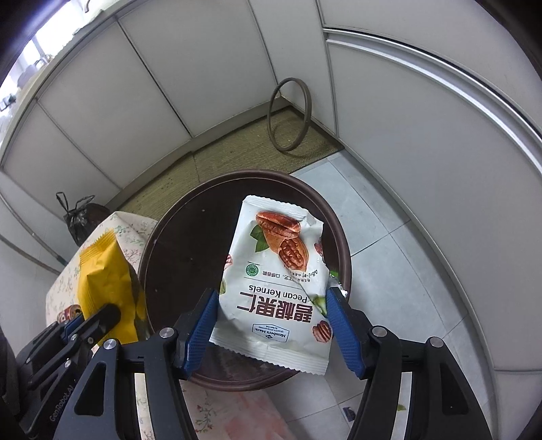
line length the surface at [315, 213] to the surface at [272, 270] = 12.4 cm.
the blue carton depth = No blue carton in this image.
larger camera distance the surface at [289, 123] or the surface at [357, 380] = The surface at [289, 123].
